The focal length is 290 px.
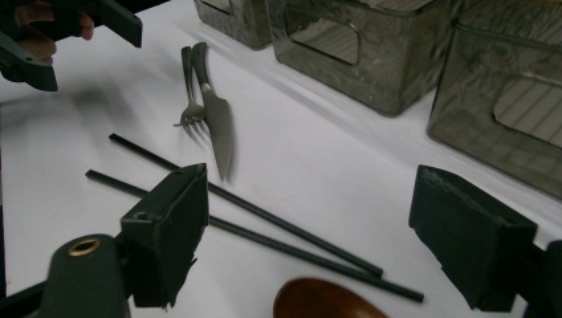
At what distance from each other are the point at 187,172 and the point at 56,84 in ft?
0.589

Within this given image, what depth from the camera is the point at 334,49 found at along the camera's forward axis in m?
0.289

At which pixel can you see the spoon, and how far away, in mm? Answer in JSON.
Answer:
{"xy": [321, 301], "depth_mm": 122}

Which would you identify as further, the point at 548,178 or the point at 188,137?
the point at 188,137

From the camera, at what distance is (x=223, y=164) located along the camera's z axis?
0.662 feet

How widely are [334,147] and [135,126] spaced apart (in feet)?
0.596

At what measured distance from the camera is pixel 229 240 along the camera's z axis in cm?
16.7

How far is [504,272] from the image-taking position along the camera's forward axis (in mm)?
64

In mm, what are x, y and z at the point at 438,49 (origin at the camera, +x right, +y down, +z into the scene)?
(109, -76, 199)

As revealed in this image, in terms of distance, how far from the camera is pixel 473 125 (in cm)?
16.6

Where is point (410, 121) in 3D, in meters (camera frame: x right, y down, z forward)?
(0.094, -0.027, 0.208)

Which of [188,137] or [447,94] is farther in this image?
[188,137]

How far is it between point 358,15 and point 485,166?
4.80 inches

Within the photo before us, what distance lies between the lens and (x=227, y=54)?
328mm

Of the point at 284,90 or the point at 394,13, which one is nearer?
the point at 394,13

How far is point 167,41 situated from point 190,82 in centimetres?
13.3

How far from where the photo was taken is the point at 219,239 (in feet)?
0.554

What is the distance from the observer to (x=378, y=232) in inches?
6.10
